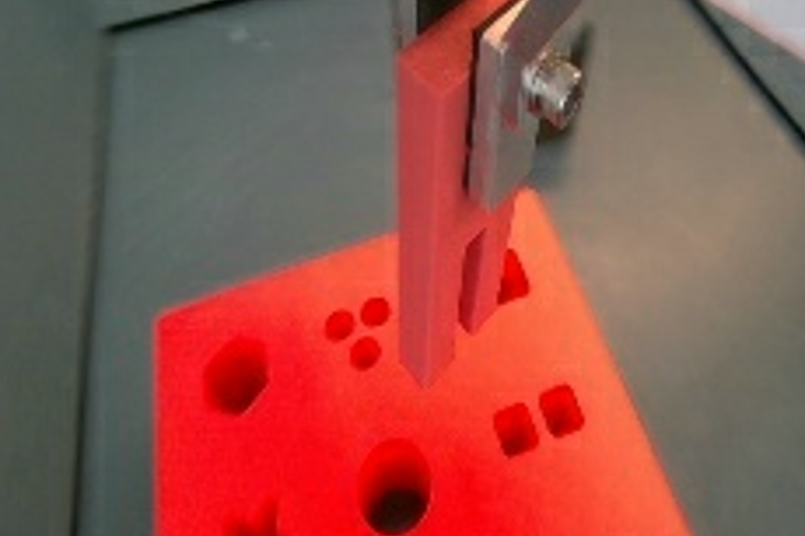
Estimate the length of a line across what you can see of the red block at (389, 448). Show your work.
Real size ~ 23.7 cm
Edges: (159, 448), (649, 448)
Size in the image = 649 - 159 = 490 px
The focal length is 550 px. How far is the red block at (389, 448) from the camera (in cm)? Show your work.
Distance from the camera = focal length * real size / size in the image = 550 * 23.7 / 490 = 26.6 cm
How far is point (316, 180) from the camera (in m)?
0.417
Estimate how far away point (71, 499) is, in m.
0.298
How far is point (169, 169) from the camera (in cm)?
42.3
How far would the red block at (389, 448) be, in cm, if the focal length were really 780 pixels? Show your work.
Distance from the camera = focal length * real size / size in the image = 780 * 23.7 / 490 = 37.7 cm
